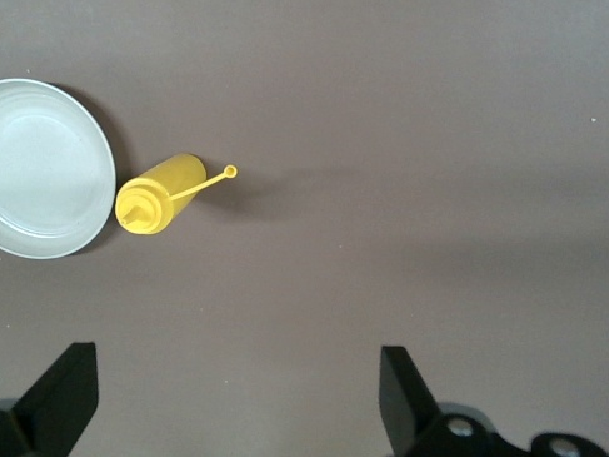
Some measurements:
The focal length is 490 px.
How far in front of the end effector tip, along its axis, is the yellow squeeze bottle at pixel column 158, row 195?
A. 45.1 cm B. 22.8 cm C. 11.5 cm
B.
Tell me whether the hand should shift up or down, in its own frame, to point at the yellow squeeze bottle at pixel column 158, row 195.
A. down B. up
B.
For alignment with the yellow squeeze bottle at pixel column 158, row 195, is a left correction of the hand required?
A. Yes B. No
A.
